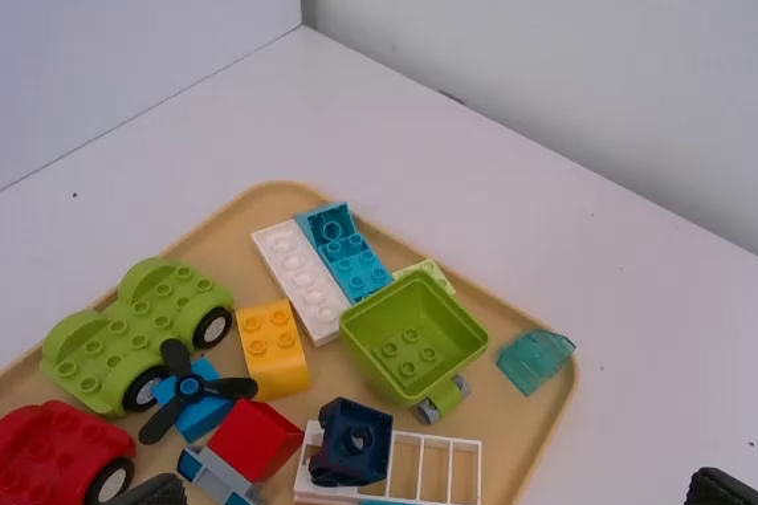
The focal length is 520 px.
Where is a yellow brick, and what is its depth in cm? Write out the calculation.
Pixel: (273, 350)
Edge pixels: (261, 304), (285, 396)
Size in pixels = √((285 − 261)² + (396 − 304)²) = 95 px
True size ≈ 5.7 cm
Depth = focal length × true size / size in pixels = 520 × 5.7 / 95 = 31.2 cm
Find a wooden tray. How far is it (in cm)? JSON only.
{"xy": [510, 501], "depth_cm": 28.8}
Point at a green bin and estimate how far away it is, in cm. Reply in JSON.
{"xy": [412, 337], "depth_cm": 31.3}
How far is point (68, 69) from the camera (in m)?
0.36
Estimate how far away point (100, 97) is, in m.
0.39
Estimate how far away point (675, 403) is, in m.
0.34
